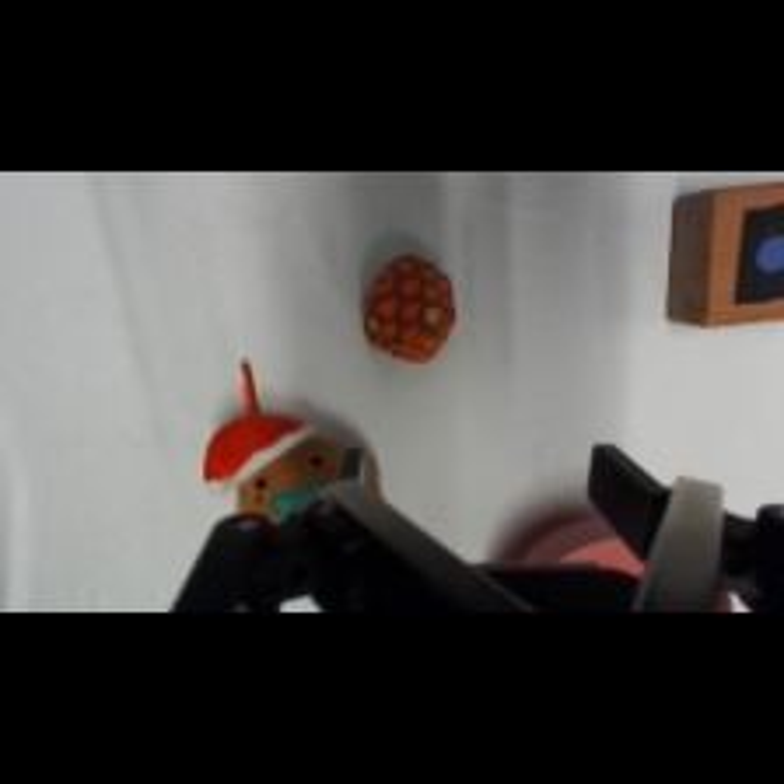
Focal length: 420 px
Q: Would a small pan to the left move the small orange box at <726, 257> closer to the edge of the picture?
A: Yes.
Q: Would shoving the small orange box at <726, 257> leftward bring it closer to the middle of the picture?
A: Yes.
